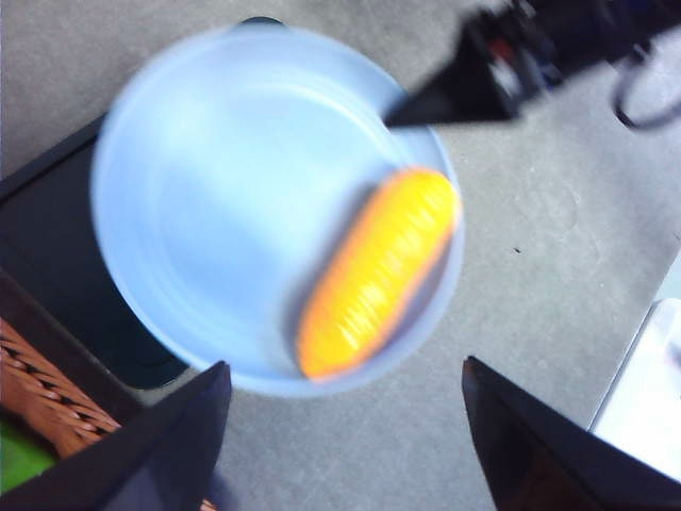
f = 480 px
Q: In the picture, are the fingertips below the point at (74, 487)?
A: nope
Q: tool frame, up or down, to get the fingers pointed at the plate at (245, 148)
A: up
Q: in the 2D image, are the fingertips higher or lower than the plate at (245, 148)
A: lower
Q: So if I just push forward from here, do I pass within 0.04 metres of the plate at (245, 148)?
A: nope
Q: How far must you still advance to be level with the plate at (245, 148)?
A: 7.0 inches
